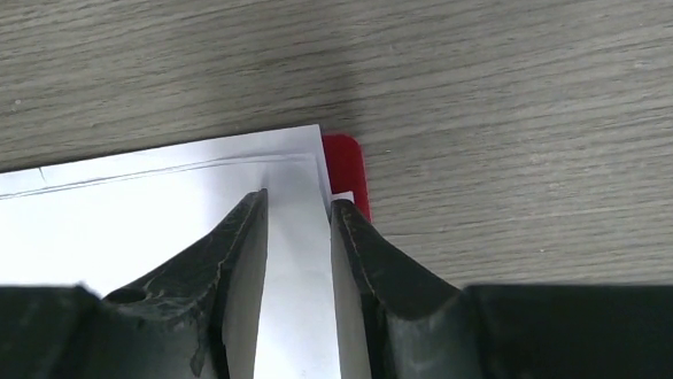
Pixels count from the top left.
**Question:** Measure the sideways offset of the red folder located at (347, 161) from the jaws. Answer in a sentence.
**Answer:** With respect to the gripper tips, the lateral displacement of the red folder located at (347, 161) is 1.6 cm to the right.

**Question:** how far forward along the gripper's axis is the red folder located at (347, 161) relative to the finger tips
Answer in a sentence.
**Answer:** Along the gripper's pointing direction, the red folder located at (347, 161) lies ahead of the fingertips by 1.1 cm.

